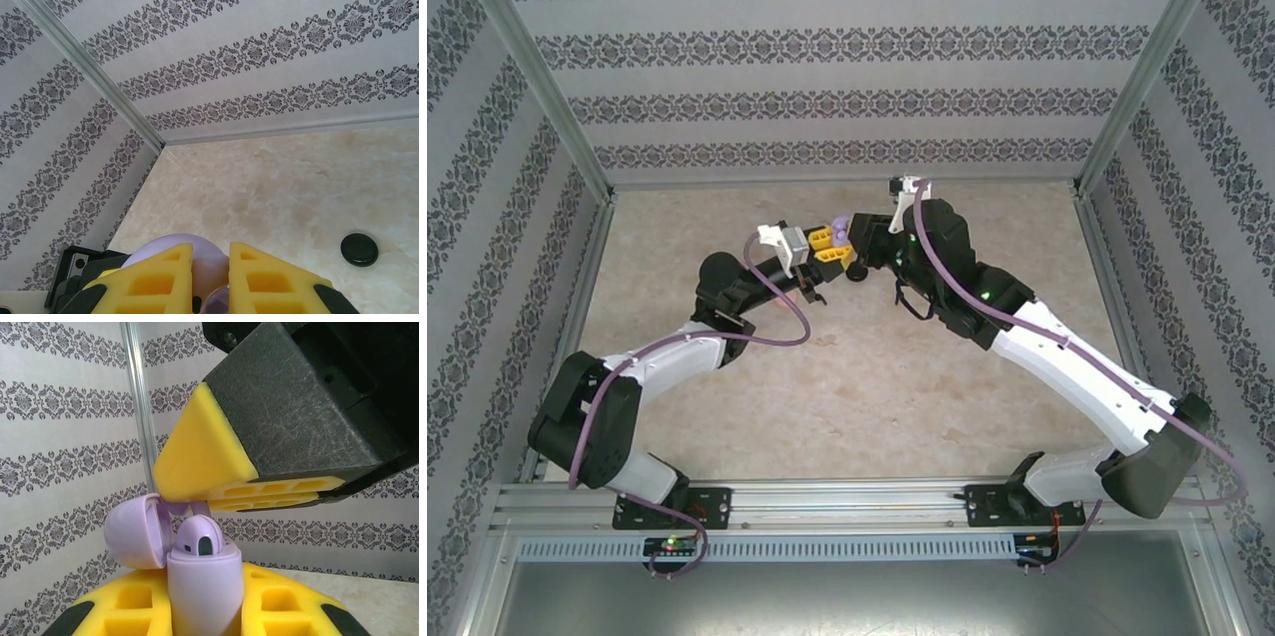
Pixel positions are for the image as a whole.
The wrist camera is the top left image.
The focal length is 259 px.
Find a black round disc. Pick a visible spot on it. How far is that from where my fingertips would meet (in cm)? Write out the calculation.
Where the fingertips would meet: at (211, 256), depth ≈ 9.3 cm
Black round disc: at (359, 248), depth ≈ 37.4 cm
Ahead = object depth - fingertip depth = 37.4 - 9.3 = 28.1 cm
Right of the fingertips ≈ 21.9 cm
Down from the fingertips ≈ 9.5 cm
Total distance = √(ahead² + right² + down²) = √(28.1² + 21.9² + 9.5²) = 36.9 cm
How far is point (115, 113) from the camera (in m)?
0.794
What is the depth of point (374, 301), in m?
0.342
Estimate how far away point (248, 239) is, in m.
0.494
